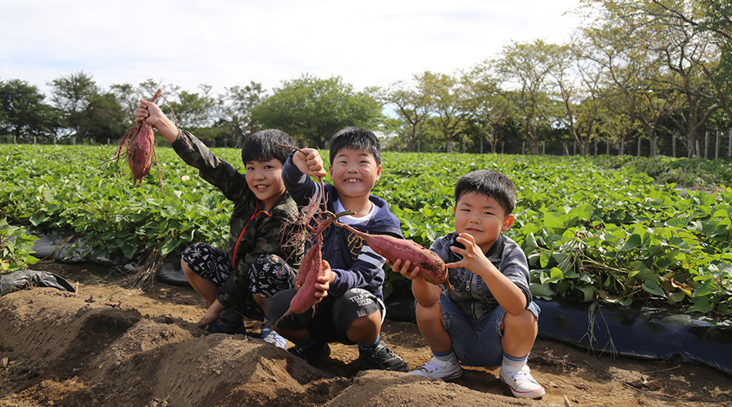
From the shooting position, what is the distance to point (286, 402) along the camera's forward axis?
1.82m

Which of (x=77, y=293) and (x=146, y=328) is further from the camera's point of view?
(x=77, y=293)

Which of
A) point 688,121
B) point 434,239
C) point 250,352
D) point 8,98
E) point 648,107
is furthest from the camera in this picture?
point 8,98

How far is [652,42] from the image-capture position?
740 inches

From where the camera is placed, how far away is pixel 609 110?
25.6 m

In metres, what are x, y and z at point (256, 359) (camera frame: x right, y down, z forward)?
(-0.45, 0.64, 1.94)

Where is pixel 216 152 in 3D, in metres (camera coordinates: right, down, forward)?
(-5.17, -1.77, 16.28)

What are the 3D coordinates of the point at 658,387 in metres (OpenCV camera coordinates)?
(1.41, 0.89, 2.26)

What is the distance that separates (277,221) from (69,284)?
1.89 meters

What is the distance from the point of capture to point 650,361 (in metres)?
2.52

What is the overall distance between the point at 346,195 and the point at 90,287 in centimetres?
277

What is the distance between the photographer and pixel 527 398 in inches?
80.6

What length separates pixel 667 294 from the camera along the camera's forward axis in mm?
2740

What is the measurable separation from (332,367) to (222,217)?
6.76 feet

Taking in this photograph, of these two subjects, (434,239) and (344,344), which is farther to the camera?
(434,239)

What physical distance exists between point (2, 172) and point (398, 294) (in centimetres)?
683

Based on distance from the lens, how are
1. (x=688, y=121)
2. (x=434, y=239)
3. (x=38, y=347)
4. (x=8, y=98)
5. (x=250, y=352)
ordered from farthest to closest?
(x=8, y=98), (x=688, y=121), (x=434, y=239), (x=38, y=347), (x=250, y=352)

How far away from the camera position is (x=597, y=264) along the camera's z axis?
9.16 ft

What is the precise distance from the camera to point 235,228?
112 inches

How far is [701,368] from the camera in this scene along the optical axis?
7.83 feet

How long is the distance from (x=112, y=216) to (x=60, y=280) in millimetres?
1090

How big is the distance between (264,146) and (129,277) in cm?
224

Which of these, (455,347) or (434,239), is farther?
(434,239)
